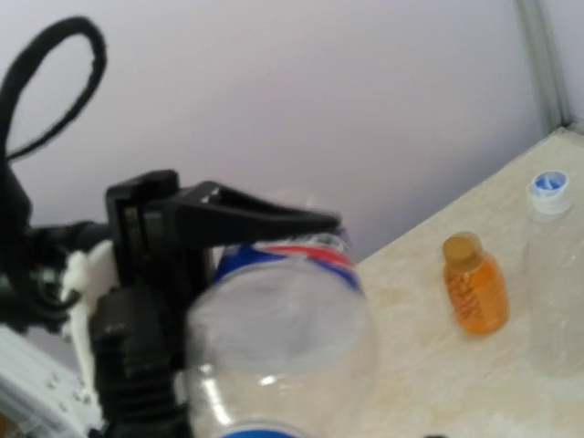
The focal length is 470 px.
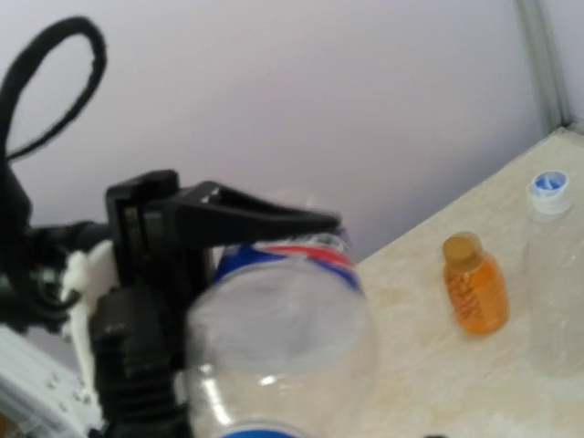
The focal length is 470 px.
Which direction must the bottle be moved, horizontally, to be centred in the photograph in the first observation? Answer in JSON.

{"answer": "left"}

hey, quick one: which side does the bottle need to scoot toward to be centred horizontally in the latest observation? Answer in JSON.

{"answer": "left"}

